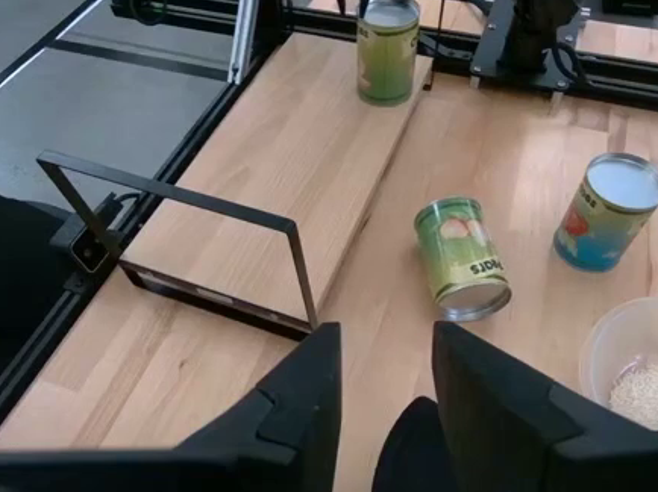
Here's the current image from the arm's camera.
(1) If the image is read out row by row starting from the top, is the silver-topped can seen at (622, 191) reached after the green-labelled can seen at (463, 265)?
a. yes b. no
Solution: b
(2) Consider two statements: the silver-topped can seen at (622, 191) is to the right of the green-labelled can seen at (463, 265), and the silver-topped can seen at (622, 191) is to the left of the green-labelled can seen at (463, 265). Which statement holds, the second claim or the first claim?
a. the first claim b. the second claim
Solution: a
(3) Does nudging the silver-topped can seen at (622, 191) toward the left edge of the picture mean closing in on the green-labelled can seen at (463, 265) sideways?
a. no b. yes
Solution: b
